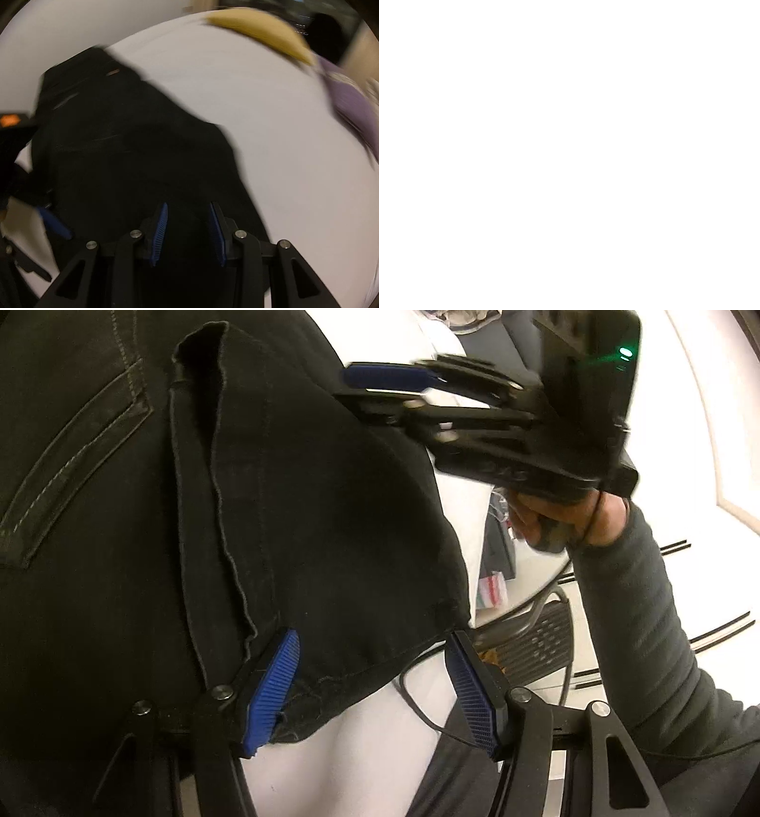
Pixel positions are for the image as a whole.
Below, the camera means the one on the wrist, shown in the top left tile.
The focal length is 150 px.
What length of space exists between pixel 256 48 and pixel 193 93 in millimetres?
353

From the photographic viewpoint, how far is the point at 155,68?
0.854 ft

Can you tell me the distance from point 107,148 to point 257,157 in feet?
0.663

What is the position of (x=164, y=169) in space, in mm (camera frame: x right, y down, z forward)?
(-29, 17, 168)

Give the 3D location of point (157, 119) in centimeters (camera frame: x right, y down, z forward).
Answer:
(-4.3, -4.7, 19.8)

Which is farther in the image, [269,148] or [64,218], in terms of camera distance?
[269,148]

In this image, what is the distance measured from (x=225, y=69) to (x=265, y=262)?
0.328 metres

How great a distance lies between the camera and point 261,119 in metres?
0.236

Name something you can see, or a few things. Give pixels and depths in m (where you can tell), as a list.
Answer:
- purple pillow (353, 110)
- yellow pillow (261, 26)
- pants (128, 148): 0.176 m

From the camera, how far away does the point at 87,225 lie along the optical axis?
123 millimetres

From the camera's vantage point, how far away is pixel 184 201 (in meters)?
0.152

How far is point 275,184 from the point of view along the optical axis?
190 millimetres

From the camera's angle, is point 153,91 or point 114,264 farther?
point 153,91

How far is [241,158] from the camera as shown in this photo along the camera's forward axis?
19.9cm

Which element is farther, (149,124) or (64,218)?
(149,124)

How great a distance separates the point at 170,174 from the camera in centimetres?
16.6

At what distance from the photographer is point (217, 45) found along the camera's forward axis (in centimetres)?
33.9

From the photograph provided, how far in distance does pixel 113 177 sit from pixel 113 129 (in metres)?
0.067
